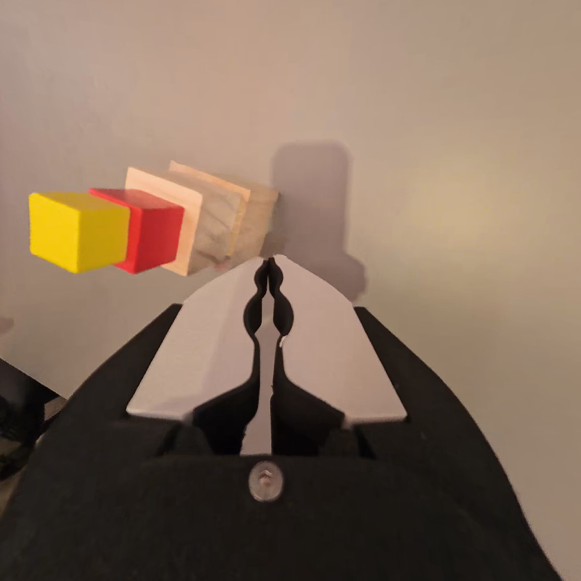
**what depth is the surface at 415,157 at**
16.9 centimetres

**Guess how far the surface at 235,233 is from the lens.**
15.6 centimetres

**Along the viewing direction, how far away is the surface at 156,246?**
11.1 centimetres

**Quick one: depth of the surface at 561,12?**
13.8 centimetres

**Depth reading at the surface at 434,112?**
16.1 centimetres

